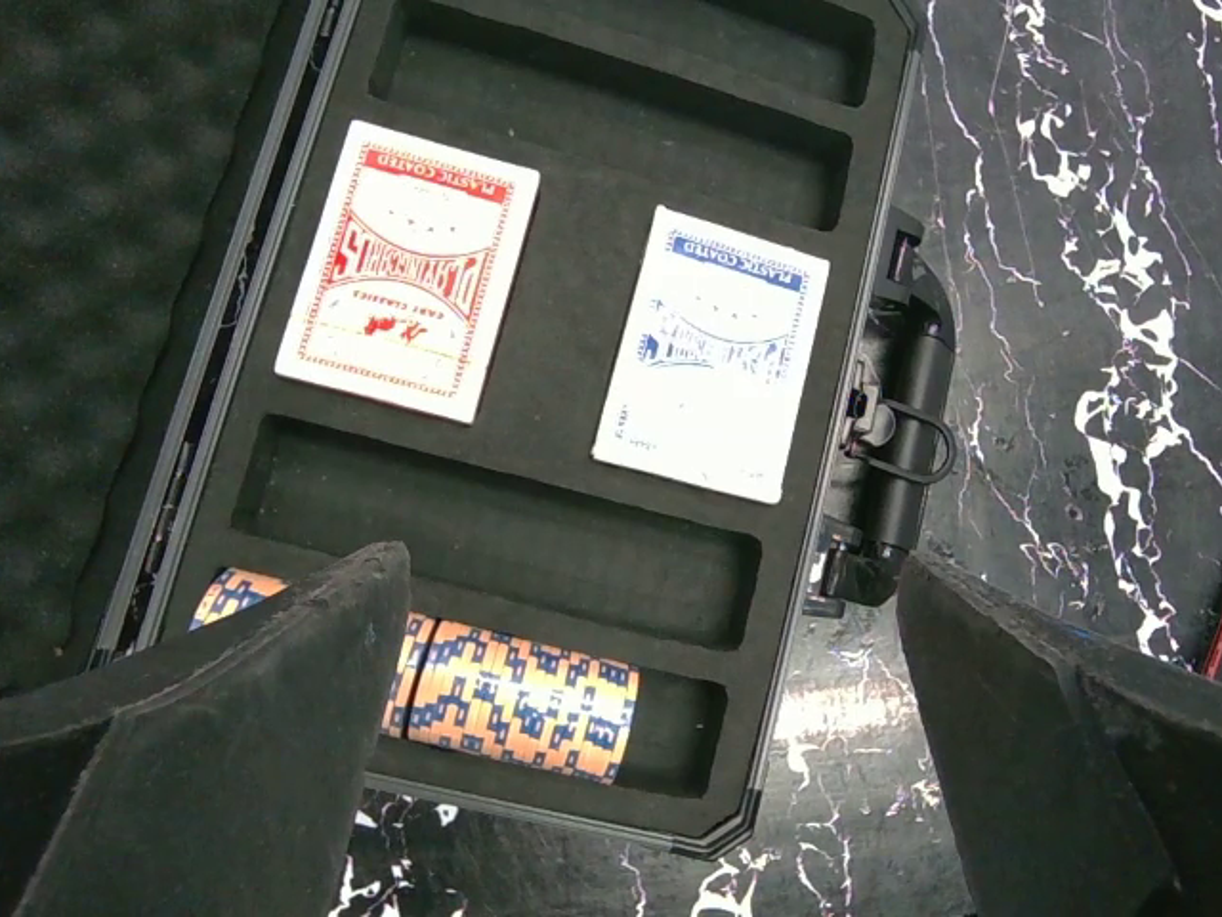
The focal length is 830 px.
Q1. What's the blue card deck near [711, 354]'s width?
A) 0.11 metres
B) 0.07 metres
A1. B)

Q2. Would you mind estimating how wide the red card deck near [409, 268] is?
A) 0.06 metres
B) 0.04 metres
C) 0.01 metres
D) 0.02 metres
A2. A)

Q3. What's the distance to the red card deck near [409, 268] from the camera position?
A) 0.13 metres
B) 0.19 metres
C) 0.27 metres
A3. C)

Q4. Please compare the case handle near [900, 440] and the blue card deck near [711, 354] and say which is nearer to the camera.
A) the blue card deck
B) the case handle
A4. A)

